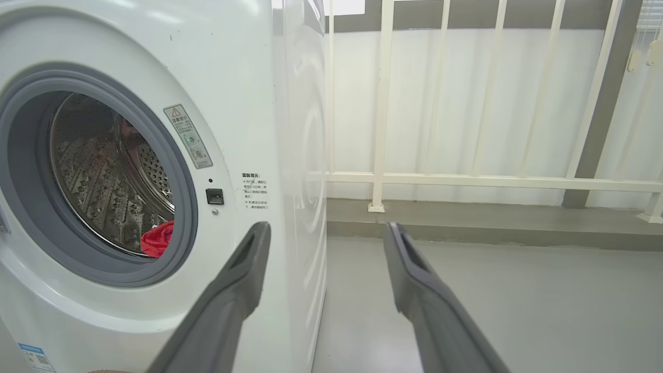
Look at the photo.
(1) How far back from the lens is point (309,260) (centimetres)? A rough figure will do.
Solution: 54 cm.
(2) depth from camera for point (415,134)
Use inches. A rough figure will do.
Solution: 45 in.
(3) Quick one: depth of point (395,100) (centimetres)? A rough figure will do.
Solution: 111 cm.
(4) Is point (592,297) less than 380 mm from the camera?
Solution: No.
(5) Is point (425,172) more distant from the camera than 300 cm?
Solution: No.
